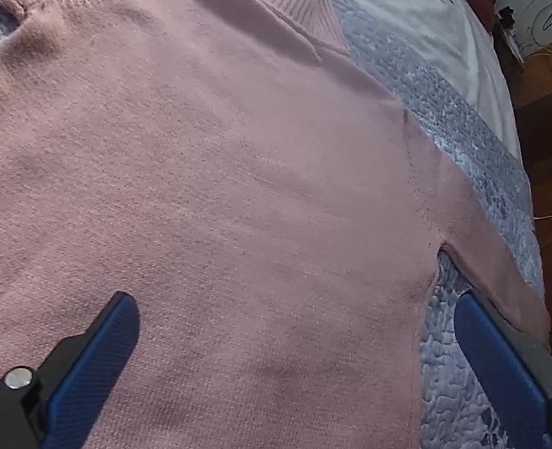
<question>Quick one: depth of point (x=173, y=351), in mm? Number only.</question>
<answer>231</answer>
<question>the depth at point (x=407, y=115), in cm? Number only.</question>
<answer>49.0</answer>
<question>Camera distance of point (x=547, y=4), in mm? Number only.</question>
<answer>1523</answer>
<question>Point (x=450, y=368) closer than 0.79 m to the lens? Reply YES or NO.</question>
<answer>YES</answer>
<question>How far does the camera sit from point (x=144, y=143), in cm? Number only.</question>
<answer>26.4</answer>
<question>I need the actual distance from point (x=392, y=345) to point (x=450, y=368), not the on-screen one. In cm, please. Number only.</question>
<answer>11.4</answer>
